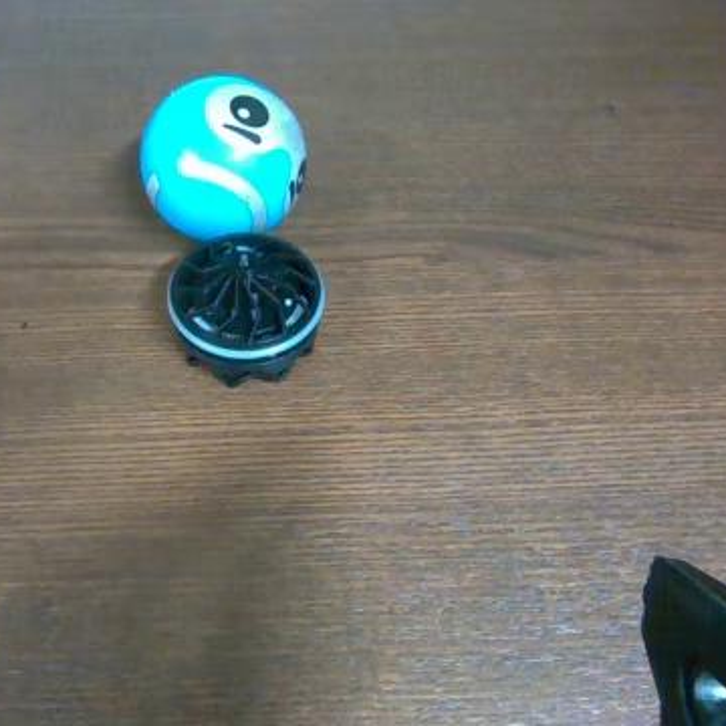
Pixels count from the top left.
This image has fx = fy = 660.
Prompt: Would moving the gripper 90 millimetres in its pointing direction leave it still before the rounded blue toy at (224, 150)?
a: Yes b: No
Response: a

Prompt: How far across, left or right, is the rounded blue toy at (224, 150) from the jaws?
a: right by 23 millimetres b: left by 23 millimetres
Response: b

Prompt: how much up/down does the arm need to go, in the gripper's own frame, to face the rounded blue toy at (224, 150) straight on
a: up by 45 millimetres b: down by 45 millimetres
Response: a

